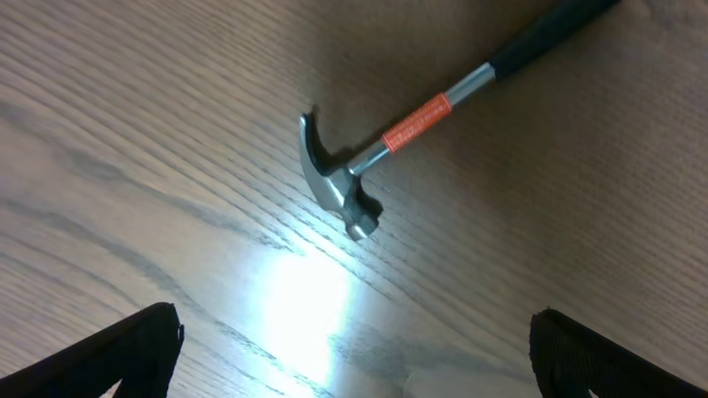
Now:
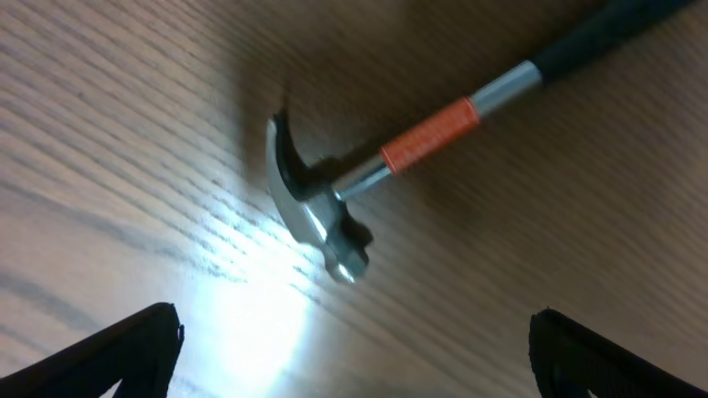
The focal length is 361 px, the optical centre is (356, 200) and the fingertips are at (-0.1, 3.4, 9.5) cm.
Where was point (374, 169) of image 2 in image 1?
[378, 151]
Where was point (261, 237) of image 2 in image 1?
[298, 211]
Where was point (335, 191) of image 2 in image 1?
[350, 168]
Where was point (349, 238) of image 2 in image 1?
[362, 205]
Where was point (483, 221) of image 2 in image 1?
[470, 191]
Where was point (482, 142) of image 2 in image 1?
[462, 127]
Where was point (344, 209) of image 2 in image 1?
[358, 182]
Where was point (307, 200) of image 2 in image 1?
[329, 175]
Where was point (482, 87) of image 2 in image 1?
[454, 85]
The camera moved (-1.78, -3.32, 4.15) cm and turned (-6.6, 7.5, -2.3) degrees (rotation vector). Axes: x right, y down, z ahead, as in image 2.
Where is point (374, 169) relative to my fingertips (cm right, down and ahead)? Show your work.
Same point in image 1: (378, 151)
Lens distortion: small
Without the rotation = (378, 151) rotated by (6.6, -7.5, 2.3) degrees = (333, 108)
Disparity in y = 108 - 169 = -61 px
Pixels from centre = 108 - 200 = -92 px
Depth = (focal length * move down - pixels from centre * move ahead) / disparity = (361 * (-3.32) - (-92) * 4.15) / (-61) = (-1198.52 - (-381.8)) / (-61) = -816.72 / (-61) = 13.4 cm
Right of the camera = (x - centre x) * depth / focal length = (374 - 356) * 13.4 / 361 = 0.7 cm
Down from the camera = (y - centre y) * depth / focal length = (169 - 200) * 13.4 / 361 = -1.2 cm
Offset = (right, down, depth) - fingertips = (0.7, -1.2, 13.4) - (-0.1, 3.4, 9.5) = (0.8, -4.6, 3.9) cm
Is that point where the fingertips would close? no
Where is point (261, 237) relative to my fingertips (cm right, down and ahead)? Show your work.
Same point in image 1: (298, 211)
Lens distortion: small
Without the rotation = (298, 211) rotated by (6.6, -7.5, 2.3) degrees = (248, 166)
Disparity in y = 166 - 237 = -71 px
Pixels from centre = 166 - 200 = -34 px
Depth = (focal length * move down - pixels from centre * move ahead) / disparity = (361 * (-3.32) - (-34) * 4.15) / (-71) = (-1198.52 - (-141.1)) / (-71) = -1057.42 / (-71) = 14.9 cm
Right of the camera = (x - centre x) * depth / focal length = (261 - 356) * 14.9 / 361 = -3.9 cm
Down from the camera = (y - centre y) * depth / focal length = (237 - 200) * 14.9 / 361 = 1.5 cm
Offset = (right, down, depth) - fingertips = (-3.9, 1.5, 14.9) - (-0.1, 3.4, 9.5) = (-3.8, -1.9, 5.4) cm
Is that point where the fingertips would close? no
